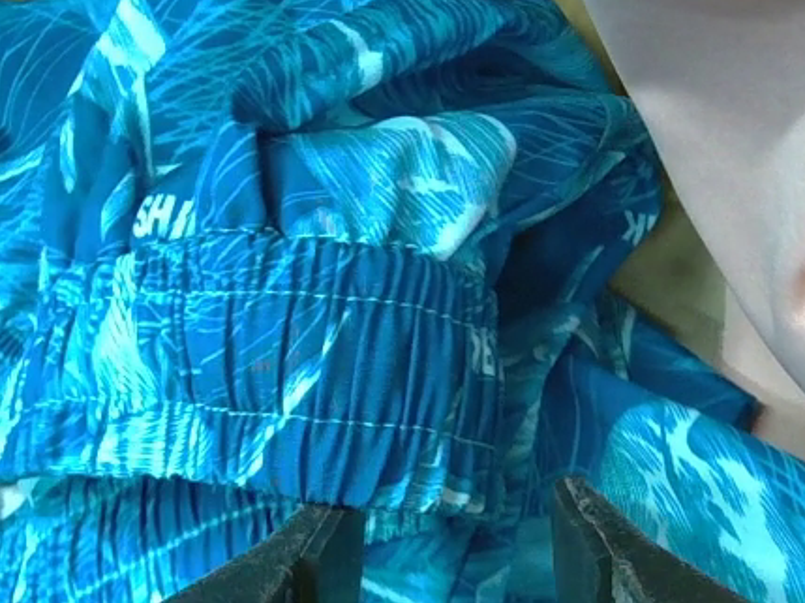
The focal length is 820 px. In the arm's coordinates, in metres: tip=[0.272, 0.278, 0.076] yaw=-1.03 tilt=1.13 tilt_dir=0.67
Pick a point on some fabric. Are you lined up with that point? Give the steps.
Fabric: pixel (166, 245)
Going straight down, the gripper lands at: (457, 493)
Offset right in the image ≈ -0.042 m
Offset up in the image ≈ 0.040 m
Image right, in the arm's axes = (cos(yaw), sin(yaw)) = (cos(-1.03), sin(-1.03)) = (0.515, -0.857)
Image up, in the arm's axes = (-sin(yaw), cos(yaw)) = (0.857, 0.515)
Move = offset right × image right + offset up × image up = -0.042 × (0.515, -0.857) + 0.040 × (0.857, 0.515) = (0.013, 0.057) m
Target = tip + move = (0.272, 0.278) + (0.013, 0.057) = (0.285, 0.335) m
Distance to move = √(0.013² + 0.057²) = 0.058 m
Lined up (within 0.02 m)? 0.058 ≥ 0.02, so no
